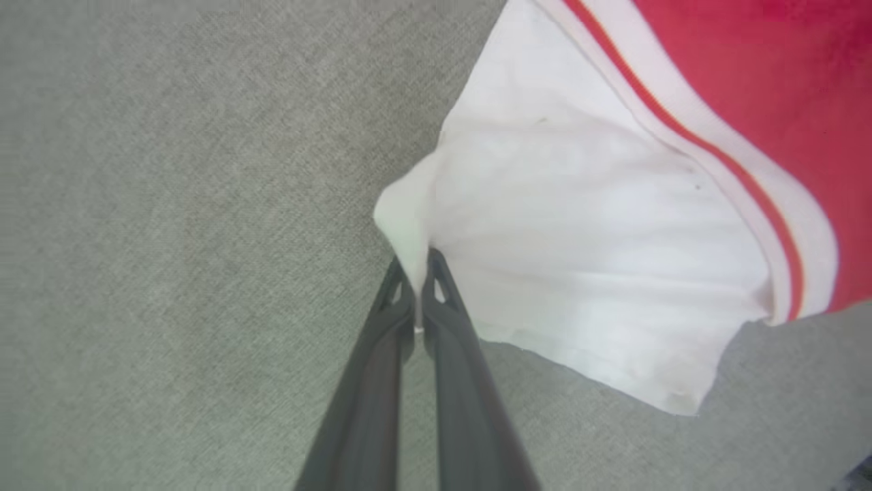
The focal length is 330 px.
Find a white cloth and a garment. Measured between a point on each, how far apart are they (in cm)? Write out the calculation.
White cloth: pixel (588, 232), depth ~ 11.4 cm
Garment: pixel (634, 234), depth ~ 11.3 cm
Difference across the image ~ 1.6 cm
Depth difference = 11.4 - 11.3 = 0.1 cm
Straight-line distance = sqrt(difference across the image**2 + depth difference**2) = sqrt(1.6**2 + 0.1**2) = 1.6 cm
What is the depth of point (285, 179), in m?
0.122
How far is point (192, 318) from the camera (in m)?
0.129
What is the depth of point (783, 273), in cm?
11.0
